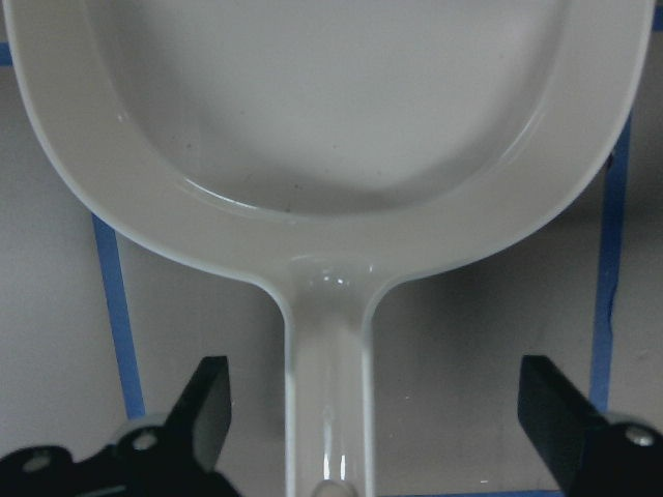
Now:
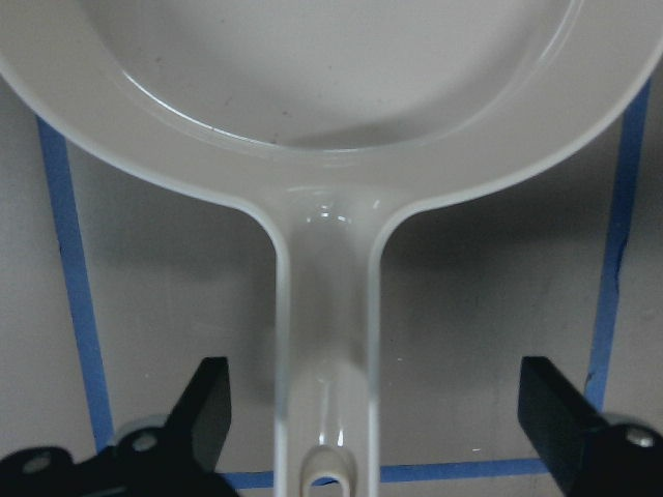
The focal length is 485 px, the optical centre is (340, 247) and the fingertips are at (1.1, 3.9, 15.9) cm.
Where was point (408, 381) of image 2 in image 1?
[416, 417]
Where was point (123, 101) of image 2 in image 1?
[159, 183]
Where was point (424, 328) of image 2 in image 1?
[428, 369]
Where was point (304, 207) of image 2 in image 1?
[307, 272]
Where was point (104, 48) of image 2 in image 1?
[143, 138]
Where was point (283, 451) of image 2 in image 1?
[292, 486]
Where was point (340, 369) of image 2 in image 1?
[341, 412]
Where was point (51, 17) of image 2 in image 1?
[100, 117]
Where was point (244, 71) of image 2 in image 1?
[261, 153]
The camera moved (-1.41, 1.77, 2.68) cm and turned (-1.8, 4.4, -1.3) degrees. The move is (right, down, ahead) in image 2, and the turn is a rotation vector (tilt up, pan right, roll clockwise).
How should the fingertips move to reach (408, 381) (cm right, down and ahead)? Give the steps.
Match in image 1: (416, 417)
Lens distortion: small
With the camera's turn undone = (416, 417) rotated by (1.8, -4.4, 1.3) degrees = (374, 400)
Disparity in x = 374 - 408 = -34 px
Pixels from centre = 374 - 340 = 34 px
Depth = (focal length × move right - pixels from centre × move ahead) / disparity = (485 × (-1.41) - 34 × 2.68) / (-34) = (-683.85 - 91.12) / (-34) = -774.97 / (-34) = 22.8 cm
Right of the camera = (x - centre x) × depth / focal length = (408 - 340) × 22.8 / 485 = 3.2 cm
Down from the camera = (y - centre y) × depth / focal length = (381 - 247) × 22.8 / 485 = 6.3 cm
From the fingertips = (right, down, depth) - fingertips = (3.2, 6.3, 22.8) - (1.1, 3.9, 15.9) = (2.1, 2.4, 6.9) cm
Between the fingers? no
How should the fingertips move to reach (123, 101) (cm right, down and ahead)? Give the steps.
Match in image 1: (159, 183)
Lens distortion: small
With the camera's turn undone = (159, 183) rotated by (1.8, -4.4, 1.3) degrees = (116, 160)
Disparity in y = 160 - 101 = 59 px
Pixels from centre = 160 - 247 = -87 px
Depth = (focal length × move down - pixels from centre × move ahead) / disparity = (485 × 1.77 - (-87) × 2.68) / 59 = (858.45 - (-233.16)) / 59 = 1091.61 / 59 = 18.5 cm
Right of the camera = (x - centre x) × depth / focal length = (123 - 340) × 18.5 / 485 = -8.3 cm
Down from the camera = (y - centre y) × depth / focal length = (101 - 247) × 18.5 / 485 = -5.6 cm
From the fingertips = (right, down, depth) - fingertips = (-8.3, -5.6, 18.5) - (1.1, 3.9, 15.9) = (-9.4, -9.5, 2.6) cm
Between the fingers? no
